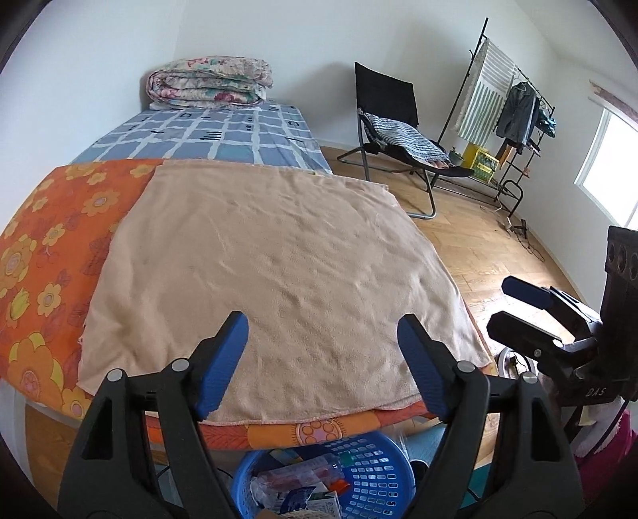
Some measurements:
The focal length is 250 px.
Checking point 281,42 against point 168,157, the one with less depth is point 168,157.
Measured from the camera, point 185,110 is 103.5 cm away.
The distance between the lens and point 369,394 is 27.0 cm.
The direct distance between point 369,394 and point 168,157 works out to 78.5 cm.
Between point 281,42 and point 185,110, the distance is 87.5 cm.
